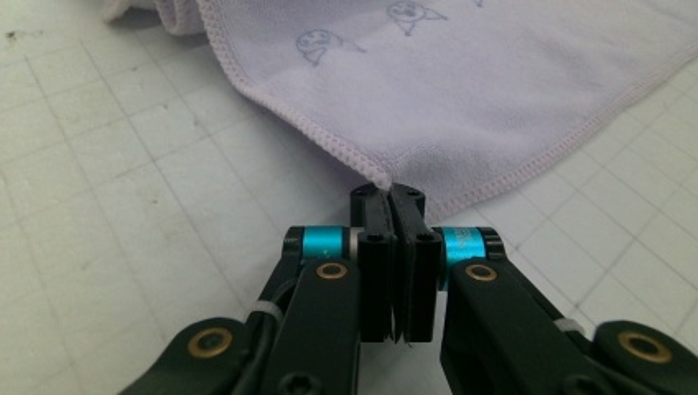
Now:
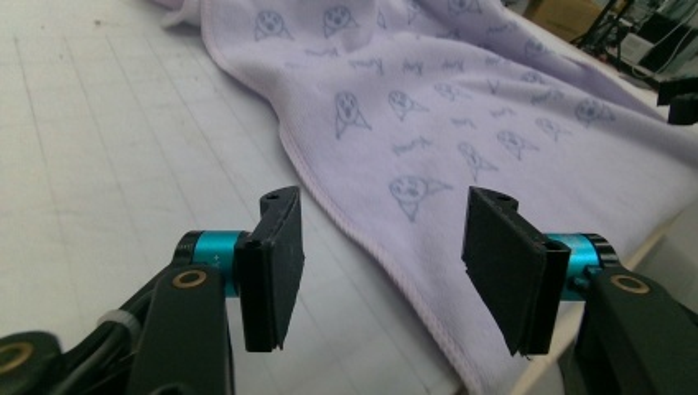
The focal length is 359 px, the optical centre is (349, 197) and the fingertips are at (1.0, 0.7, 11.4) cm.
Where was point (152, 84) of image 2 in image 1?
[102, 135]
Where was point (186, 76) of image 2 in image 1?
[151, 106]
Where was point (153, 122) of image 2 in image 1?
[112, 211]
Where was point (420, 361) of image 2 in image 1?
out of view
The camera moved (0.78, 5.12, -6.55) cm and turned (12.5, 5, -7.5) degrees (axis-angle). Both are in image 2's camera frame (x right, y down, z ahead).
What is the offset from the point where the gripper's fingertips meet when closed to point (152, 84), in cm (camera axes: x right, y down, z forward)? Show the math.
In image 1: (102, 135)
Lens distortion: small
Without the rotation = (102, 135) rotated by (-12.5, -5, 7.5) degrees = (65, 177)
Parallax in y = 177 - 84 = 93 px
Pixels from centre = 177 - 197 = -20 px
Depth = (focal length · move down - pixels from centre · move ahead) / parallax = (359 · 5.12 - (-20) · (-6.55)) / 93 = (1838.08 - 131) / 93 = 1707.08 / 93 = 18.4 cm
Right of the camera = (x - centre x) · depth / focal length = (152 - 349) · 18.4 / 359 = -10.1 cm
Down from the camera = (y - centre y) · depth / focal length = (84 - 197) · 18.4 / 359 = -5.8 cm
From the fingertips = (right, down, depth) - fingertips = (-10.1, -5.8, 18.4) - (1.0, 0.7, 11.4) = (-11.1, -6.5, 7.0) cm
Between the fingers? no
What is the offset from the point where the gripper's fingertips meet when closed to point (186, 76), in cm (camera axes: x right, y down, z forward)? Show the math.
In image 1: (151, 106)
Lens distortion: small
Without the rotation = (151, 106) rotated by (-12.5, -5, 7.5) degrees = (126, 156)
Parallax in y = 156 - 76 = 80 px
Pixels from centre = 156 - 197 = -41 px
Depth = (focal length · move down - pixels from centre · move ahead) / parallax = (359 · 5.12 - (-41) · (-6.55)) / 80 = (1838.08 - 268.55) / 80 = 1569.53 / 80 = 19.6 cm
Right of the camera = (x - centre x) · depth / focal length = (186 - 349) · 19.6 / 359 = -8.9 cm
Down from the camera = (y - centre y) · depth / focal length = (76 - 197) · 19.6 / 359 = -6.6 cm
From the fingertips = (right, down, depth) - fingertips = (-8.9, -6.6, 19.6) - (1.0, 0.7, 11.4) = (-9.9, -7.3, 8.2) cm
Between the fingers? no
